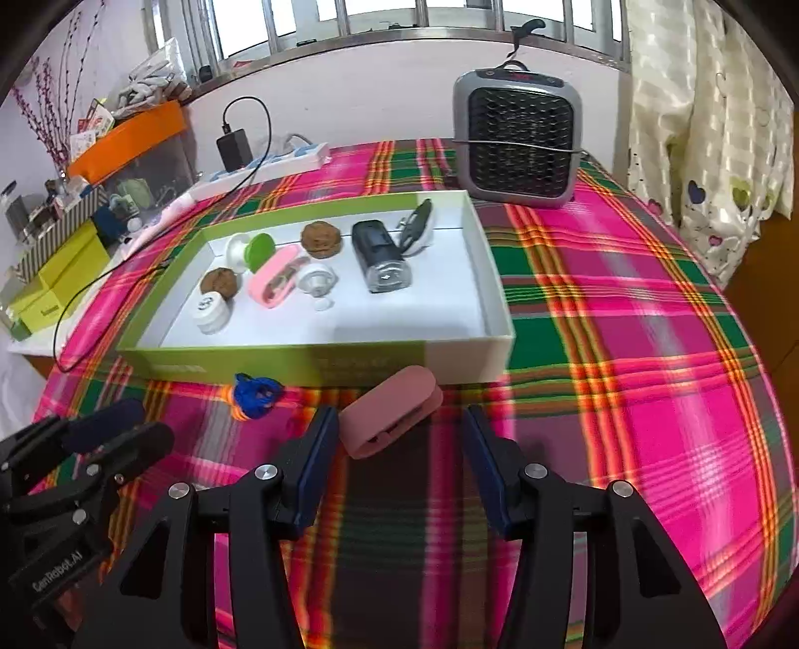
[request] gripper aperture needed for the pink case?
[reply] 2.2 centimeters.
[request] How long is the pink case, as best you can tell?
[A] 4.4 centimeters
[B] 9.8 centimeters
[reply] A
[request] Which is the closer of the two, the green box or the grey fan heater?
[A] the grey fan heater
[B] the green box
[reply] B
